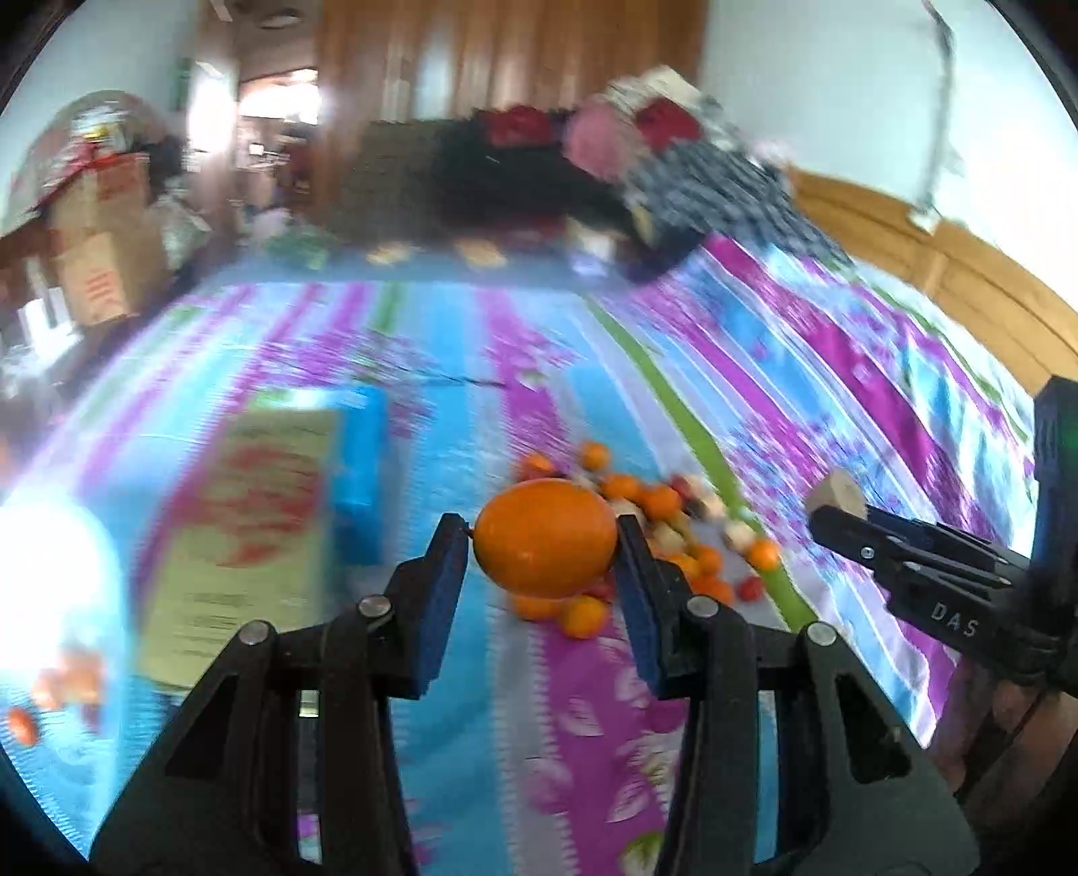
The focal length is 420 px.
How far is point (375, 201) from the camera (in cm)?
156.6
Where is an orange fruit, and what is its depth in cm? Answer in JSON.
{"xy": [544, 536], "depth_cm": 10.0}
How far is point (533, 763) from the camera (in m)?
0.225
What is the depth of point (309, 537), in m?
0.223
